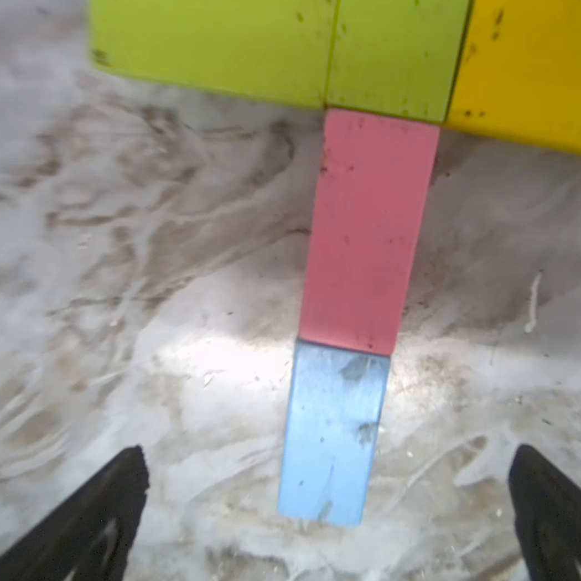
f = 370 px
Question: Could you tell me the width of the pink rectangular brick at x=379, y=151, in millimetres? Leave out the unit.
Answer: 28

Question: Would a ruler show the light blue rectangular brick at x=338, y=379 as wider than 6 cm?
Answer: no

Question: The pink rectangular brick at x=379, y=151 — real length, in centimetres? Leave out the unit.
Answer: 6.0

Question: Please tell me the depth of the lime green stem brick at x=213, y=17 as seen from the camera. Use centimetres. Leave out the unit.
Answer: 8.8

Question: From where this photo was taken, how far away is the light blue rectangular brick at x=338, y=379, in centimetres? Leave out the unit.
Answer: 11.1

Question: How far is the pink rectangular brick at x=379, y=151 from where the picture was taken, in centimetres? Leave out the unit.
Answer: 9.3

